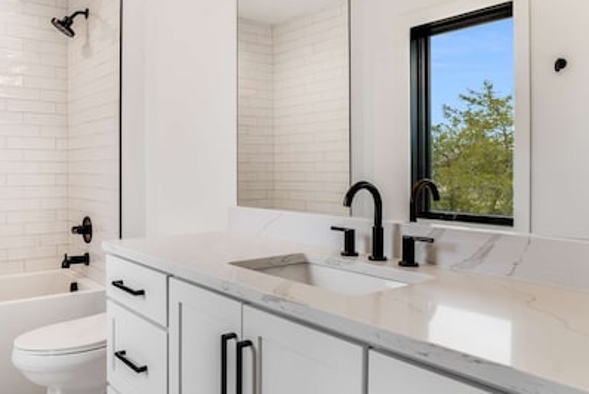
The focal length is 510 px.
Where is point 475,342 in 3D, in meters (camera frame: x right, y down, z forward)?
(0.27, 0.22, 0.80)

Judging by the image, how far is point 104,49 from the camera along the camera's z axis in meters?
2.96

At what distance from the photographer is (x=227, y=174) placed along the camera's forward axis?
2.27 m

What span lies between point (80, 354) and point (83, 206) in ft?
4.67

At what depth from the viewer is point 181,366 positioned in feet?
4.58

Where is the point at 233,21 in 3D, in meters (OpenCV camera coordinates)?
(-0.27, -0.78, 2.19)

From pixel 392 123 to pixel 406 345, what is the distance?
2.95 ft

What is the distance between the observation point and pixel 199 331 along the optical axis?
4.33 feet

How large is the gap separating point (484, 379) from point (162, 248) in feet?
3.83

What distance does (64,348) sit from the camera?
204cm

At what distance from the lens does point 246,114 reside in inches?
85.8

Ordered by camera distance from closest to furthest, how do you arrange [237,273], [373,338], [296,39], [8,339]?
[373,338] < [237,273] < [296,39] < [8,339]

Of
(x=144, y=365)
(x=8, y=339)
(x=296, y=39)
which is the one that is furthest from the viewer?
(x=8, y=339)

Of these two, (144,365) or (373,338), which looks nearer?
(373,338)

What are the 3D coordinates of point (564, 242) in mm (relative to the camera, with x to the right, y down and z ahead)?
(613, 101, 1231)

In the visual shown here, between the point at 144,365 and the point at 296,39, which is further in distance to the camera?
the point at 296,39

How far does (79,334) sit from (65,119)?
6.00ft

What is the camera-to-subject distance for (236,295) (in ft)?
3.92

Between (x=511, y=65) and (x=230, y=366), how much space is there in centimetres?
101

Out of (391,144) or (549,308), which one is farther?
(391,144)

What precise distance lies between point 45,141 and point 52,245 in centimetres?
73

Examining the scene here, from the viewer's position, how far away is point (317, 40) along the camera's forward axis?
72.7 inches

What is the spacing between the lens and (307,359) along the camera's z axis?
1.02 meters
